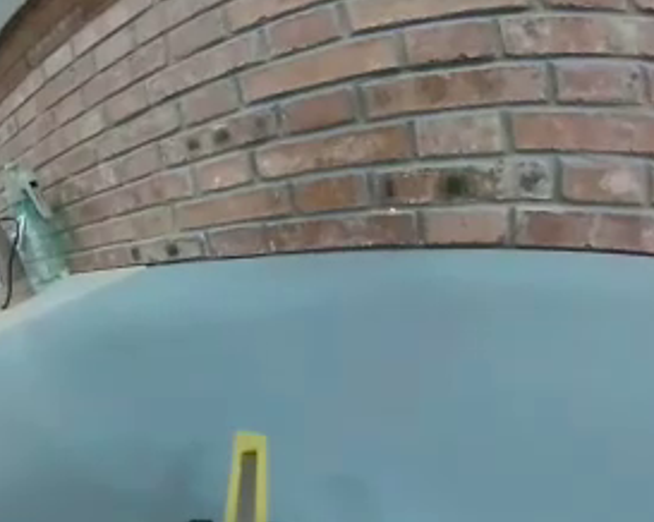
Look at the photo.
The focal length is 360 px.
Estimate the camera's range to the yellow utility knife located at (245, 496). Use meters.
It's 0.100 meters away.
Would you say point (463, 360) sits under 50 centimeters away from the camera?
Yes.
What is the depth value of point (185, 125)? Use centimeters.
Estimated at 59.0 centimeters.
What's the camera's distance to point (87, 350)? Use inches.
11.9 inches or so.
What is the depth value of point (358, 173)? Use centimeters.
That's 52.6 centimeters.
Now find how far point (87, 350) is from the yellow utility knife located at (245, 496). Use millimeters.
Around 295 millimeters.
